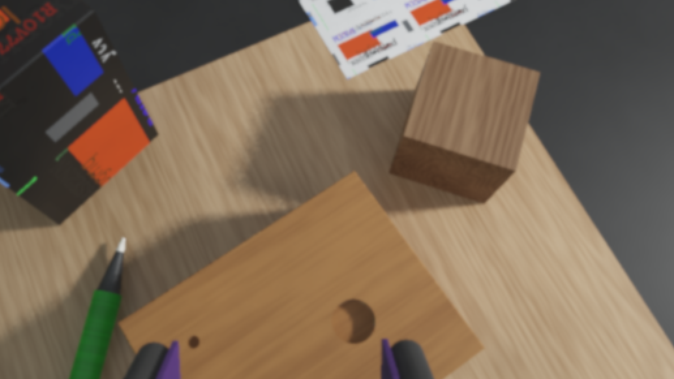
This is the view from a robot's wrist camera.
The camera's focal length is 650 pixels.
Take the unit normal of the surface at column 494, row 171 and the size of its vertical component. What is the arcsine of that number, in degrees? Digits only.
1
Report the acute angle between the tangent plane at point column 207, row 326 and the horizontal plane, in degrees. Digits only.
0
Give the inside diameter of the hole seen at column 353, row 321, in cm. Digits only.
2
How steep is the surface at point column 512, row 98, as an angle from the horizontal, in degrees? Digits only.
0
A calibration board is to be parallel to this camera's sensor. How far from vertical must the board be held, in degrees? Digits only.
72
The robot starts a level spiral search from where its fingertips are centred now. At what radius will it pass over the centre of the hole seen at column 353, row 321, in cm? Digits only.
4
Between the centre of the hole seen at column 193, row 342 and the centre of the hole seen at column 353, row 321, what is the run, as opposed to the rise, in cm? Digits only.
7
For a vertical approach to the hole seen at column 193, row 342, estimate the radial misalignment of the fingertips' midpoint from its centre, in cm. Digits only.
4
